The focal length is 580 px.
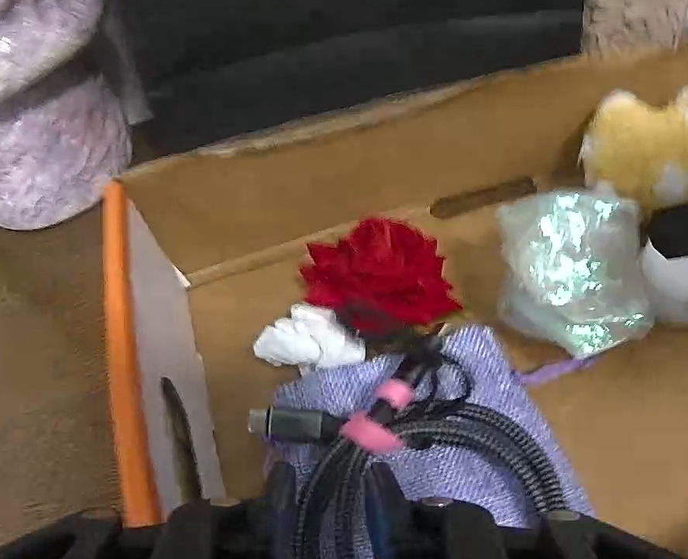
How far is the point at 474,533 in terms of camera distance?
8.6cm

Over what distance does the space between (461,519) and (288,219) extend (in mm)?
191

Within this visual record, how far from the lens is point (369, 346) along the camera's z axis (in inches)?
8.11

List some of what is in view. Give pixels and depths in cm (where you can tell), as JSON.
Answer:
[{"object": "cable", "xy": [414, 435]}, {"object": "purple pouch", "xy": [460, 474], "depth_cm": 18.2}]

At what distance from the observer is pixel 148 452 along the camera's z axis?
0.467 feet

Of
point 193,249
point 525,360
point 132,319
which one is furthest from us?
point 193,249

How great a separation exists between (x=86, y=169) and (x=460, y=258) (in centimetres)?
21.8

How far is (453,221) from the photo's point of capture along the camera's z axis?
278mm

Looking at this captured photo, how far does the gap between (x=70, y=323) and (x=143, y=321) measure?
4.28 inches

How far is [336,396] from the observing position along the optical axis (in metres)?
0.200

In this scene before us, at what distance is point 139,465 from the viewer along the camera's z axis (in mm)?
134

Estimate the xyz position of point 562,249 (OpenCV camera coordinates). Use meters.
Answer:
(0.074, -0.011, 0.189)

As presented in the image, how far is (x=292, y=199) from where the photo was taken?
256 mm

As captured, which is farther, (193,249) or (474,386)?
(193,249)

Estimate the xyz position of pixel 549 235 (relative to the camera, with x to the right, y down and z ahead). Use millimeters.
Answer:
(71, -16, 192)

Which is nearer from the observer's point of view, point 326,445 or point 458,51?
point 326,445

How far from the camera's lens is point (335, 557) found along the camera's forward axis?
167mm

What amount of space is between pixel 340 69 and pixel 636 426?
0.759 ft
